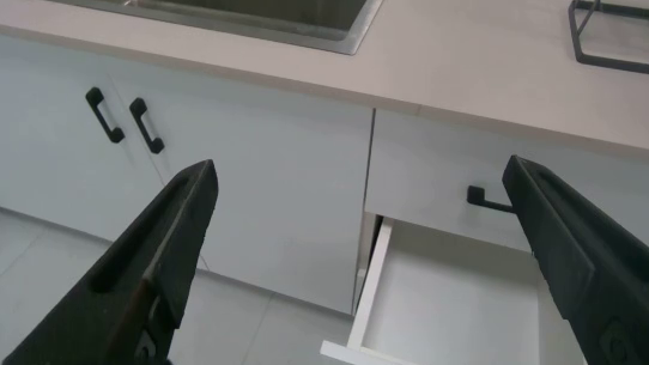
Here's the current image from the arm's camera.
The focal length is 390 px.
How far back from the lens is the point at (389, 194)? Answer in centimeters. It's 55 cm away.
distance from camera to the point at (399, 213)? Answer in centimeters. The depth is 57 cm.
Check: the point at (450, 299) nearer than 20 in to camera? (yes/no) No.
